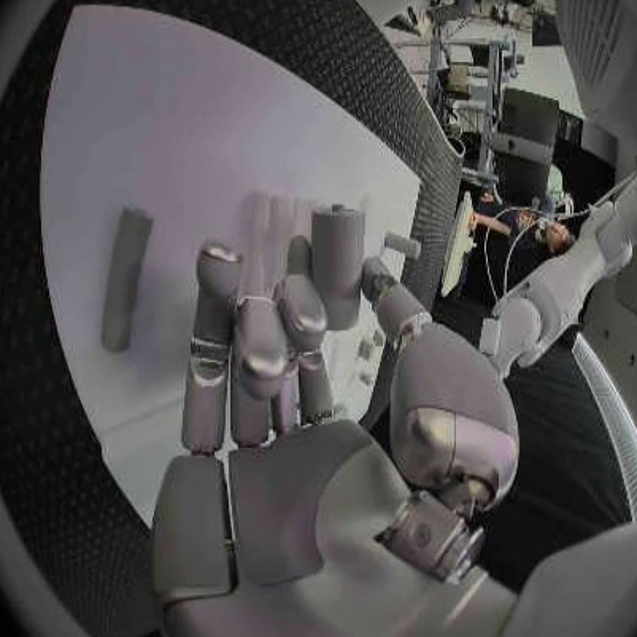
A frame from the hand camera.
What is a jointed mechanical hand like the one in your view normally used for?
Grasping and handling objects
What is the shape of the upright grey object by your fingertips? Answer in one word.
Cylindrical
What is the range offset of the spot at pixel (377, 164) behind the spot at pixel (170, 428) (inches)? Digits only.
2.6
Along the viewing direction, how far away is the spot seen at (167, 126) (inches)? Digits only.
2.7
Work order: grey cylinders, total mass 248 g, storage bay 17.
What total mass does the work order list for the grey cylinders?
248 g
Let me know whether the spot at pixel (154, 372) is farther from the camera than 9.8 in.
nope
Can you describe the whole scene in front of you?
Your grey robotic hand is reaching over a pale work surface with a few grey objects on it, including an upright cylinder near your fingers. Dark textured material borders the surface. In the background there is a cluttered room with equipment, a white robotic arm and a person.
